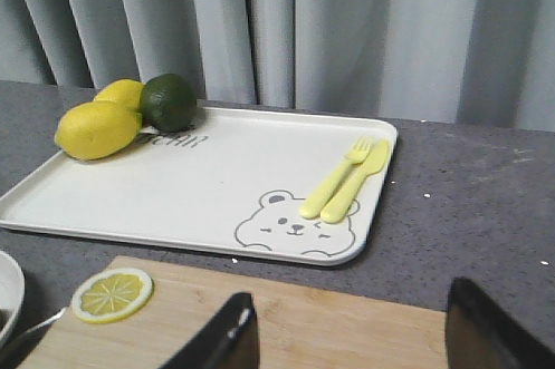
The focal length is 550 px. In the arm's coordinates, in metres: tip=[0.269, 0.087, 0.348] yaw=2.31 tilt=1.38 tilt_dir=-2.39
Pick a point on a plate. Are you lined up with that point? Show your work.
Plate: at (7, 275)
Spot straight below the gripper: below the picture
Error right in the picture ≈ -0.288 m
Error up in the picture ≈ 0.254 m
Picture right, in the arm's axes = (cos(yaw), sin(yaw)) = (cos(2.31), sin(2.31)) = (-0.674, 0.739)
Picture up, in the arm's axes = (-sin(yaw), cos(yaw)) = (-0.739, -0.674)
Move = error right * picture right + error up * picture up = -0.288 * (-0.674, 0.739) + 0.254 * (-0.739, -0.674) = (0.006, -0.384) m
Goal = tip + move = (0.269, 0.087) + (0.006, -0.384) = (0.275, -0.297) m
Length of the move = sqrt(0.006^2 + (-0.384)^2) = 0.384 m
Lined up (within 0.02 m)? 0.384 >= 0.02, so no
